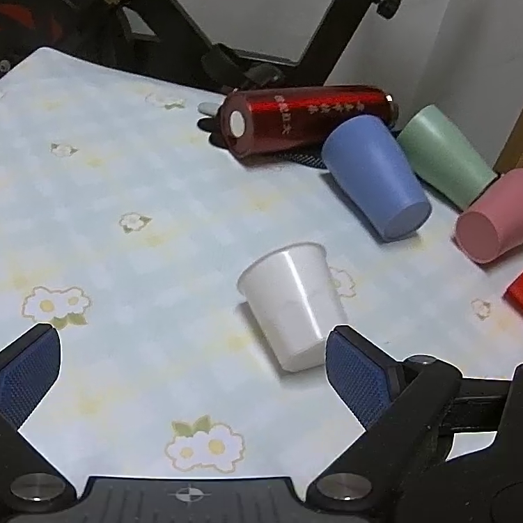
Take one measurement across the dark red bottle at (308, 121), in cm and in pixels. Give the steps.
Real size ≈ 5.4 cm
Edge pixels: (304, 87), (312, 143)
Size in pixels = √((312 - 304)² + (143 - 87)²) = 57 px
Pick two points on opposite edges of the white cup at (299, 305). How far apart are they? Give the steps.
Real size ≈ 5.2 cm
Edge pixels: (259, 326), (335, 288)
Size in pixels = √((335 - 259)² + (326 - 288)²) = 85 px
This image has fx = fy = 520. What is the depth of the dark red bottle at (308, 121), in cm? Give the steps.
Distance from the camera = focal length · real size / size in pixels = 520 · 5.4 / 57 = 49.3 cm
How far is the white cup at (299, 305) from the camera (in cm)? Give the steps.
Distance from the camera = focal length · real size / size in pixels = 520 · 5.2 / 85 = 31.8 cm
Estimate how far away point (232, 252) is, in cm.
39.5
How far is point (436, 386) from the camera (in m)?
0.09
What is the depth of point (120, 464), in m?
0.26
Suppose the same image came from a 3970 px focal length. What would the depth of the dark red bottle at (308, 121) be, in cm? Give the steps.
Distance from the camera = focal length · real size / size in pixels = 3970 · 5.4 / 57 = 376.1 cm
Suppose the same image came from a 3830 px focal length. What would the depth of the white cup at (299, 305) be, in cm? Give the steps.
Distance from the camera = focal length · real size / size in pixels = 3830 · 5.2 / 85 = 234.3 cm
